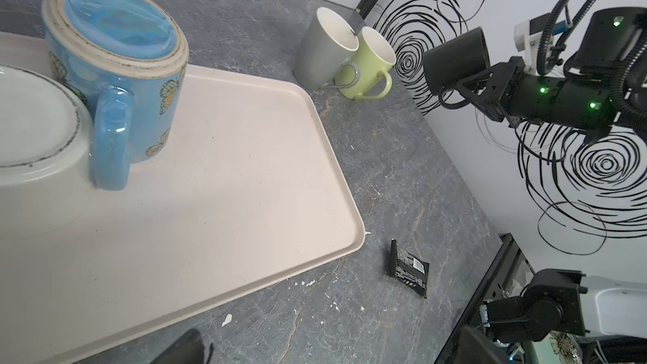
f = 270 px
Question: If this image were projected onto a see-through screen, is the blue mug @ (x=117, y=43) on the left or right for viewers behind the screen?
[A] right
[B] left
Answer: [A]

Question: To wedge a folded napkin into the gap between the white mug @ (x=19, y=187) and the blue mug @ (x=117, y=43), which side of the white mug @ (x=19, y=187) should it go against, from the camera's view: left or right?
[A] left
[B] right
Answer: [B]

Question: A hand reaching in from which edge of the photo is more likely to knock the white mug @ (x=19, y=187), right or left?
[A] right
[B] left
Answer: [B]

